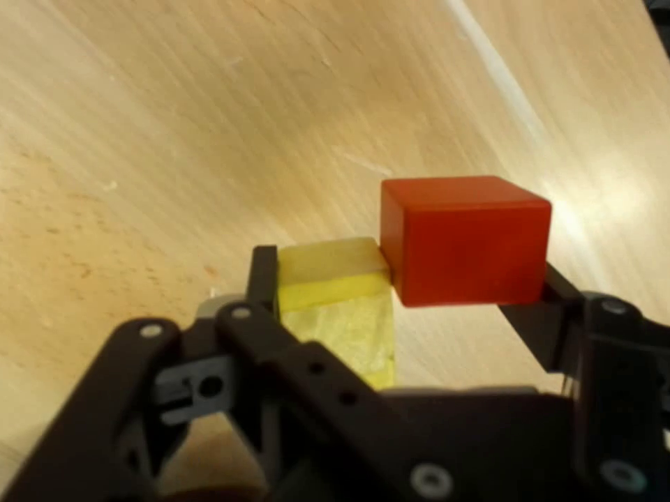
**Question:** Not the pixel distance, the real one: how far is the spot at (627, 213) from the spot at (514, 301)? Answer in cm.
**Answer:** 12.6 centimeters

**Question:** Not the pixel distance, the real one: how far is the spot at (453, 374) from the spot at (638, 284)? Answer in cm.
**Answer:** 10.0 centimeters

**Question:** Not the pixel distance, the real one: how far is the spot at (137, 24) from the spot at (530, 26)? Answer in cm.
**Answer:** 14.6 centimeters

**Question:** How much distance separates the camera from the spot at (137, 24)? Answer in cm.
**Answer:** 17.8 centimeters

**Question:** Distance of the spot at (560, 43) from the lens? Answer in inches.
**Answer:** 8.1 inches

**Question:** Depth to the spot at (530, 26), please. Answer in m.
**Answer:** 0.200 meters

